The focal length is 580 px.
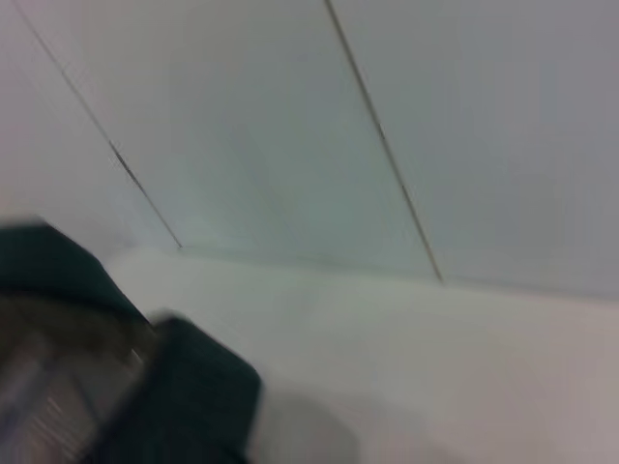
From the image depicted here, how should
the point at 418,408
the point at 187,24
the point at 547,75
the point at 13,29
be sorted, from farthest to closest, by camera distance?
1. the point at 13,29
2. the point at 187,24
3. the point at 418,408
4. the point at 547,75

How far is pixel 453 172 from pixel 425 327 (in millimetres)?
118

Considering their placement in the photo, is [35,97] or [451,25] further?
[35,97]

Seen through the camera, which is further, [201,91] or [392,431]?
[201,91]

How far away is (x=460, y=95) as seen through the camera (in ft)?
1.18

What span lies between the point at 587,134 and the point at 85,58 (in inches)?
18.12

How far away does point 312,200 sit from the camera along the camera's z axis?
522 mm

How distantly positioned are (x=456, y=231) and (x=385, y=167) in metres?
0.07

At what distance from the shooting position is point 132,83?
55.6 centimetres

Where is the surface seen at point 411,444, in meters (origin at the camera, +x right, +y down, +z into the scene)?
(0.058, 0.127, 0.356)

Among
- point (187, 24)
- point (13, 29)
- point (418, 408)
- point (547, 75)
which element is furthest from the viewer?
point (13, 29)

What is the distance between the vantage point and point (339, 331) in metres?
0.47

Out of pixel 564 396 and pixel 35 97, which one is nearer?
pixel 564 396

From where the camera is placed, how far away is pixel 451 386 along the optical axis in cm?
38.2

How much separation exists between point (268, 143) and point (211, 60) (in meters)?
0.08

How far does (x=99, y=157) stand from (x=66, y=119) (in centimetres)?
5.4

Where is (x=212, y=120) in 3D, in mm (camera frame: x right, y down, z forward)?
(-93, -102, 525)

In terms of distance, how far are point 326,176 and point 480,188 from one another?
0.448ft

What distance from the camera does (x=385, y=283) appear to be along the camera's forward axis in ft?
1.64

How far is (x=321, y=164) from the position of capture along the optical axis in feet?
1.58

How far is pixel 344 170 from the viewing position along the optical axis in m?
0.47

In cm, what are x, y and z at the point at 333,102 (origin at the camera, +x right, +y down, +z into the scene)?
(1.2, -9.6, 42.8)

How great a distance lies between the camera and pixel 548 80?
0.32 meters
